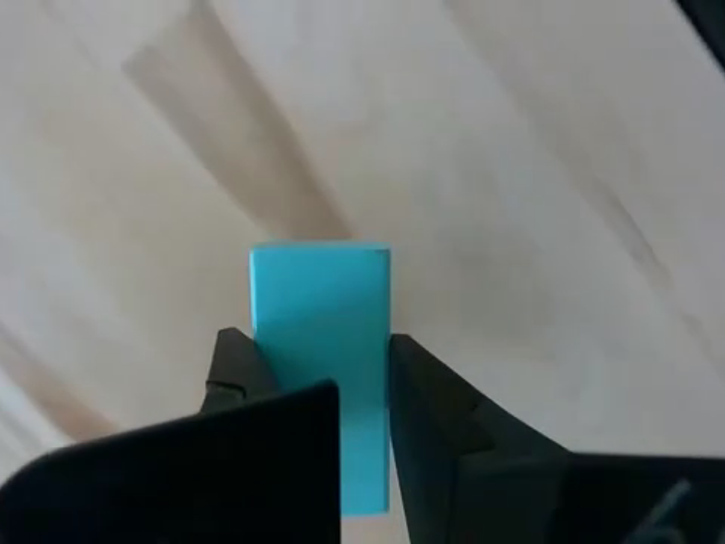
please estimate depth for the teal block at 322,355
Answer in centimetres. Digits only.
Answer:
10.0
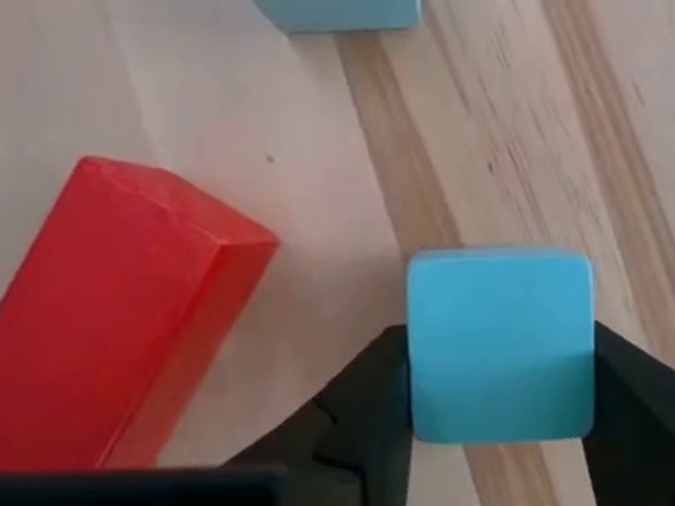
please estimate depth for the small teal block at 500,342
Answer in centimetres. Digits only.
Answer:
8.9
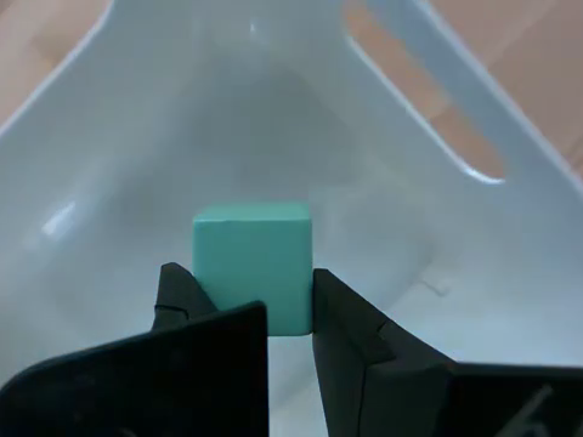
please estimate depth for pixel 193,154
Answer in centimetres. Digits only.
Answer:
15.1
